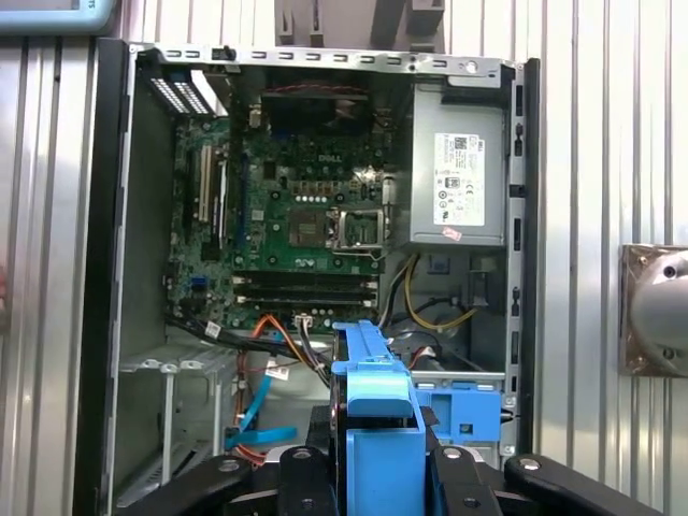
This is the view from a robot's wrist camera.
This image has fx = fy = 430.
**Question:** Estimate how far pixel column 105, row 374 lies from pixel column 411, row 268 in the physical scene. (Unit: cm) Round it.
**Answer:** They're about 31 cm apart.

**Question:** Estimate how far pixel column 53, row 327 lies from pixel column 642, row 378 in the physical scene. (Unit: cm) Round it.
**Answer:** They're about 71 cm apart.

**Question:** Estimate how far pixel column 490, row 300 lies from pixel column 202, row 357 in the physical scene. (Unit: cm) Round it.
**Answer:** They're about 26 cm apart.

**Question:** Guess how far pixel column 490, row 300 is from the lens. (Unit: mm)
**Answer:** Pixel column 490, row 300 sits about 356 mm away.

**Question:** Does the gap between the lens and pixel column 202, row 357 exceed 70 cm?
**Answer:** nope

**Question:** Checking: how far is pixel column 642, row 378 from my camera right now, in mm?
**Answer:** The camera is 516 mm from pixel column 642, row 378.

